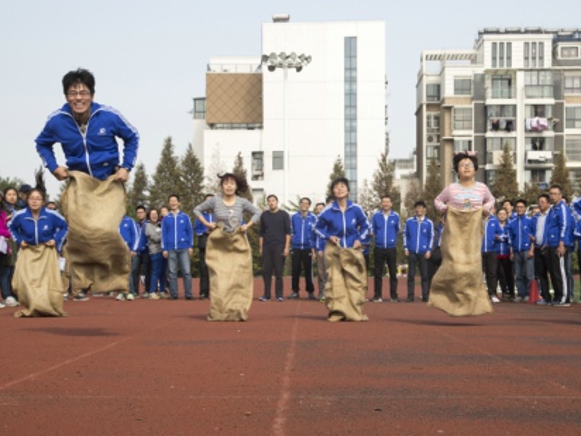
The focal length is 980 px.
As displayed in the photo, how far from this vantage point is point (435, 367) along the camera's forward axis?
8173mm

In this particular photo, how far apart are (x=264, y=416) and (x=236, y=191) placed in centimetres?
854

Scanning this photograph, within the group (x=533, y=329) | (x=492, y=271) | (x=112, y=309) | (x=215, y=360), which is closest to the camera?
(x=215, y=360)

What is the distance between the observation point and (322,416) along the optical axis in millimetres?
5845

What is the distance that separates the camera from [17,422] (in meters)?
5.69

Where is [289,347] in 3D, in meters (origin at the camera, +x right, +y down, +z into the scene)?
(-0.01, 1.31, 9.86)

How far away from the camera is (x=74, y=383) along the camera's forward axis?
7.24 meters

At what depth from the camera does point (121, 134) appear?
10.3 meters

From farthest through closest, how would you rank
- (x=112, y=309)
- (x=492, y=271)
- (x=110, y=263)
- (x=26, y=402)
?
(x=492, y=271) > (x=112, y=309) > (x=110, y=263) > (x=26, y=402)

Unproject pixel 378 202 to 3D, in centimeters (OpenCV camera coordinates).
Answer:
(627, -110, 6942)

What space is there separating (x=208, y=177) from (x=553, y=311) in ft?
205

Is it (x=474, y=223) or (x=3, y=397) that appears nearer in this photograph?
(x=3, y=397)

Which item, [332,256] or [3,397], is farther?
[332,256]

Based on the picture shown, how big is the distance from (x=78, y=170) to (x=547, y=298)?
493 inches

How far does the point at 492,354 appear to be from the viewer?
924 centimetres

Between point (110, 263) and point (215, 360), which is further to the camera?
point (110, 263)

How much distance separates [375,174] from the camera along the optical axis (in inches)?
2849

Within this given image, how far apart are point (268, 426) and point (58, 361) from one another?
3578 millimetres

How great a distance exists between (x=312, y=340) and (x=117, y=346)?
210 cm

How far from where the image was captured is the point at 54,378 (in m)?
7.47

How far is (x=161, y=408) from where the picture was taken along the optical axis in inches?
241

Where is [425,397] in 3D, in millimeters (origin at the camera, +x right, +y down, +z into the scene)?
(901, 1199, 6521)

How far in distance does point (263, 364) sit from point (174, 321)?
606cm
